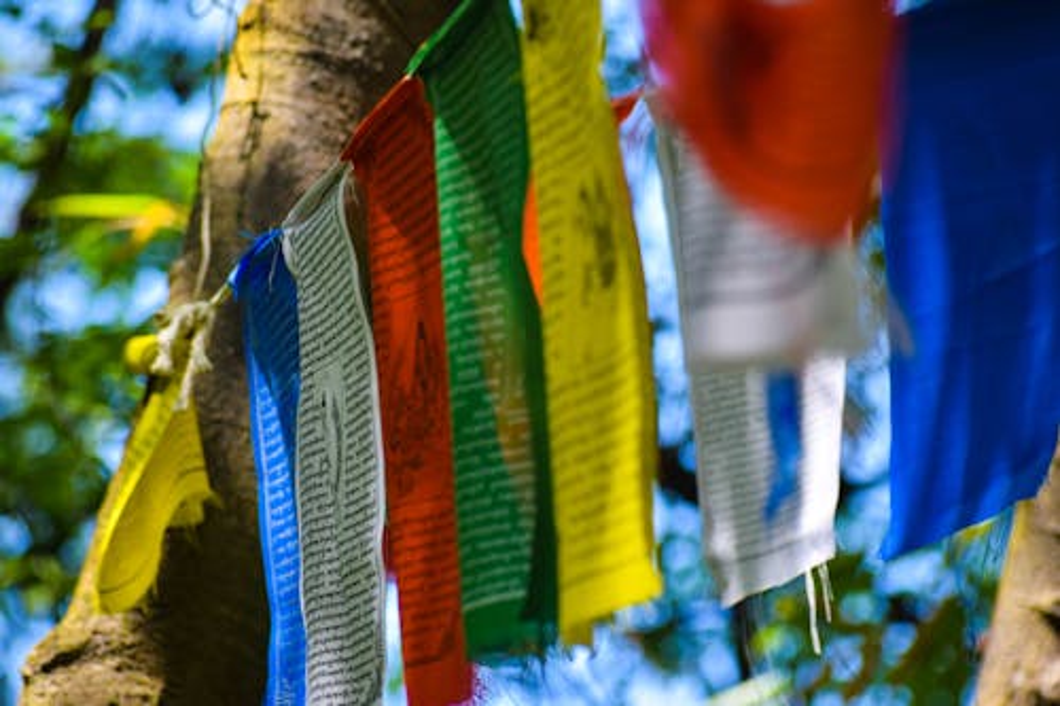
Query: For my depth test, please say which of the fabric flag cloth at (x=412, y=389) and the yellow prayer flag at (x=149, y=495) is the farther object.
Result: the yellow prayer flag
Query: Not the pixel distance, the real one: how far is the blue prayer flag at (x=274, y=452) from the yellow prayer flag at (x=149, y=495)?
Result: 15 centimeters
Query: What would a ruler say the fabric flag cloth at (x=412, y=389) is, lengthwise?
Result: 24 centimeters
